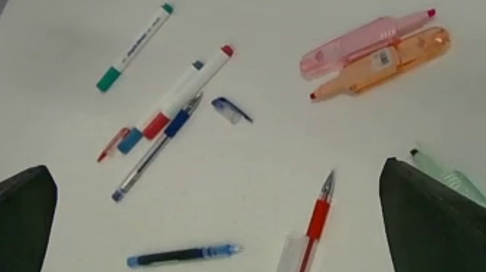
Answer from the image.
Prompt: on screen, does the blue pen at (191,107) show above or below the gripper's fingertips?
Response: above

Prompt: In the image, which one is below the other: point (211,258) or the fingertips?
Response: point (211,258)

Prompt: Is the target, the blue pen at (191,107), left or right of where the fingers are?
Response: left

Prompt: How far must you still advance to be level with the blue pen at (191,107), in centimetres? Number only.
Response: 26.9

